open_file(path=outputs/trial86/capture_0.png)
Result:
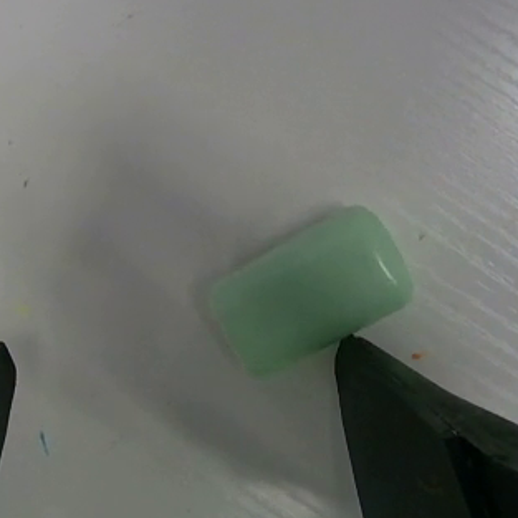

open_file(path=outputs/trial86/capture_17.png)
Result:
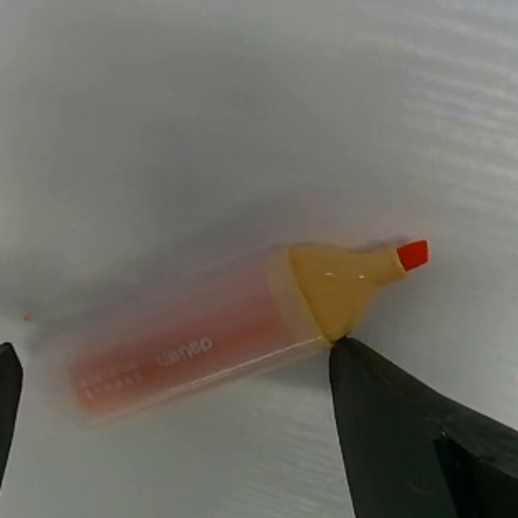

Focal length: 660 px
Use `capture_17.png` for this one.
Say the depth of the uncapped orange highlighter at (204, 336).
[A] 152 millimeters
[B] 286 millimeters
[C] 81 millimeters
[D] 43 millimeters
A
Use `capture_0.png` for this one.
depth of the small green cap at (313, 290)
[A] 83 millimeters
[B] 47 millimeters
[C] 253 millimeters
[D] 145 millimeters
D
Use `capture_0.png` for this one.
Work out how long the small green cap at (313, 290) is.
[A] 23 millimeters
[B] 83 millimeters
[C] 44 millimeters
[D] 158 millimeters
C
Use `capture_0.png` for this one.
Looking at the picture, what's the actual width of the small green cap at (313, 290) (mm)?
26 millimeters
